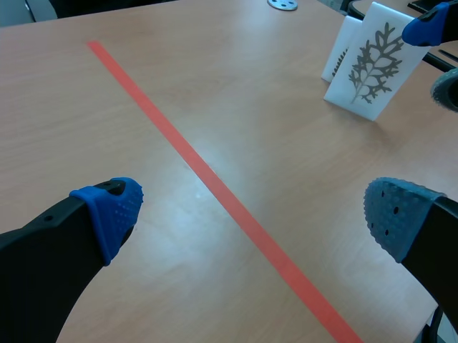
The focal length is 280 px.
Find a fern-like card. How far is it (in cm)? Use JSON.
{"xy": [370, 71], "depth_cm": 39.7}
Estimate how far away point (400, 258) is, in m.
0.090
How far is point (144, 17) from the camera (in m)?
0.504
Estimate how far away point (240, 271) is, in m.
0.270
